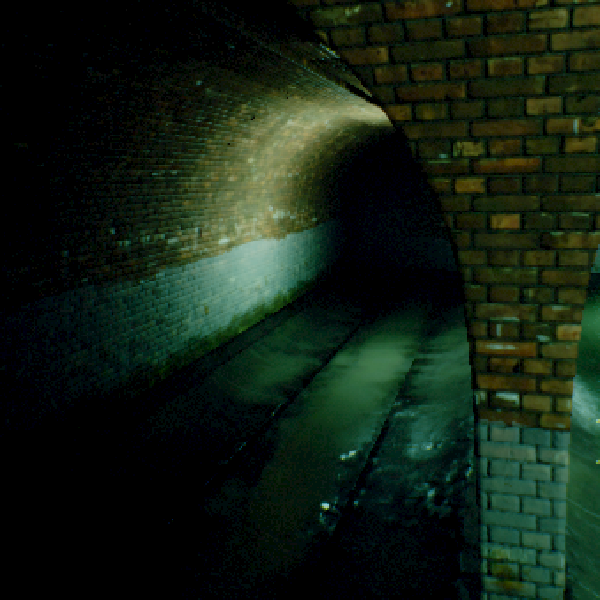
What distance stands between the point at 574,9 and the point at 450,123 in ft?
2.17

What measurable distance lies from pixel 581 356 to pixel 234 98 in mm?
7831

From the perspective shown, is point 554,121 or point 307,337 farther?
point 307,337

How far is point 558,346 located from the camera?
8.94ft

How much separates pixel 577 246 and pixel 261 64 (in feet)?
13.5

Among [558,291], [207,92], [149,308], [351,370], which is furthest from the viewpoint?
[351,370]

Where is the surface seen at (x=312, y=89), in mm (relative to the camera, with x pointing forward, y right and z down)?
(7178, 161, -2795)

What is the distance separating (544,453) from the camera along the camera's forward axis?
9.50 feet

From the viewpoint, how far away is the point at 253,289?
11.4 metres

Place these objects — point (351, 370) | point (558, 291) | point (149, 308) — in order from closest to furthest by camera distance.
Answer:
point (558, 291) → point (149, 308) → point (351, 370)

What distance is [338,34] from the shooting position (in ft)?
7.23

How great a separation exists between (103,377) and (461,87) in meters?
6.23

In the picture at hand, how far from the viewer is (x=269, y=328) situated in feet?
39.3

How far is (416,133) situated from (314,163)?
1092 centimetres

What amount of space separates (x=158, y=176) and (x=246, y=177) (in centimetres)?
277

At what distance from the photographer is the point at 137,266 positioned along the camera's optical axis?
7757 millimetres

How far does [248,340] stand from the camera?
11.0 meters

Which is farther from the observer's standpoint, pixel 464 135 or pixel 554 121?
pixel 464 135

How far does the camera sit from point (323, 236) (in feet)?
50.5

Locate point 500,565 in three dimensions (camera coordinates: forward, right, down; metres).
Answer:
(3.12, 1.06, 1.37)

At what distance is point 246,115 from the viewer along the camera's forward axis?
27.1 feet

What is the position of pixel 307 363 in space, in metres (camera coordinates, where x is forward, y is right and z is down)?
(10.84, 0.16, 1.12)

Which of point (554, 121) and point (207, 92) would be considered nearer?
point (554, 121)
